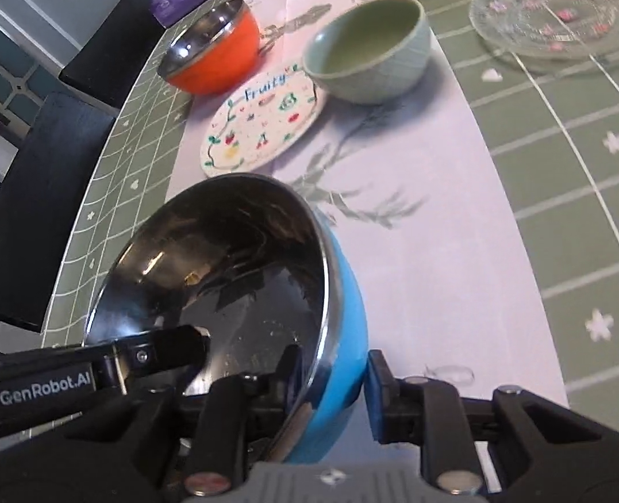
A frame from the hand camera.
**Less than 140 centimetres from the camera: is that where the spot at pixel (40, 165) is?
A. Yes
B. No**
A

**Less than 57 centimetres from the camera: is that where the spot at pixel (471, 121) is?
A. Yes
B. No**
A

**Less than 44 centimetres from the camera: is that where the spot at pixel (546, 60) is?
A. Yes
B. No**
A

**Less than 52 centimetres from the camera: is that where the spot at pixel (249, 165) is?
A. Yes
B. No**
A

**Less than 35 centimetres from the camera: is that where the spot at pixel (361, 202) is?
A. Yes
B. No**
A

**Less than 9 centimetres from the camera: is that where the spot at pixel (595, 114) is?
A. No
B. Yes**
A

